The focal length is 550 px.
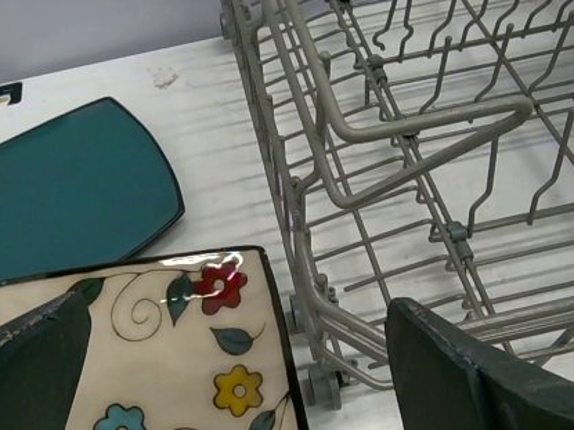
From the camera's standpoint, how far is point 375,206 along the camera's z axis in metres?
0.433

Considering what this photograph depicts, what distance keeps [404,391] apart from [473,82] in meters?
0.436

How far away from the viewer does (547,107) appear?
1.595ft

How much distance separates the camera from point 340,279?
1.304 ft

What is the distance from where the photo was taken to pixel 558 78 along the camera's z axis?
507 mm

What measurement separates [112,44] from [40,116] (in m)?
0.110

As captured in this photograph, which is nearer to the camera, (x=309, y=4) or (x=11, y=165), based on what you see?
(x=11, y=165)

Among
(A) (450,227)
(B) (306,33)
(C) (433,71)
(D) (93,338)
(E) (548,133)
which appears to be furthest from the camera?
(C) (433,71)

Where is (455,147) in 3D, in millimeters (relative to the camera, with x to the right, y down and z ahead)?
(55, -22, 182)

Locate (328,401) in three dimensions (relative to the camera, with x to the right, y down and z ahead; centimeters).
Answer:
(2.6, 11.9, 34.2)

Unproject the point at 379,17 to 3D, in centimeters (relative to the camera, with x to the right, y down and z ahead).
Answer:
(9.3, -20.0, 56.9)

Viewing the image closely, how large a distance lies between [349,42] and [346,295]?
0.800ft

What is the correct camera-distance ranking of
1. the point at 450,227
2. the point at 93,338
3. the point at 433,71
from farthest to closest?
the point at 433,71 > the point at 450,227 > the point at 93,338

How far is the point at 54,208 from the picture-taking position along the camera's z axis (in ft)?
1.447

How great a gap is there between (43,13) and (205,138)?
0.211 metres

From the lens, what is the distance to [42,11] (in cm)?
52.8

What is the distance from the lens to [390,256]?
40.6 cm

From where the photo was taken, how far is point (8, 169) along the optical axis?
1.533 feet

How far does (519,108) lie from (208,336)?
0.257m

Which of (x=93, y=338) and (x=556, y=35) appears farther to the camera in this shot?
(x=556, y=35)

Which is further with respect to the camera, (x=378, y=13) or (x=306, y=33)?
(x=378, y=13)

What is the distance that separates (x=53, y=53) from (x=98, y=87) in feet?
0.216

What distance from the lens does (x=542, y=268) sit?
1.294 ft
